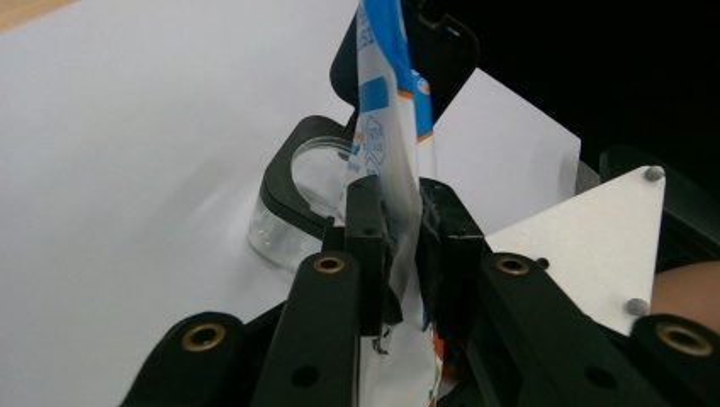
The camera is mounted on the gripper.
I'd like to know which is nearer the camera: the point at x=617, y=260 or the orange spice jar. No orange spice jar in this image
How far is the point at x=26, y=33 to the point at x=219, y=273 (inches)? Roughly 9.4 in
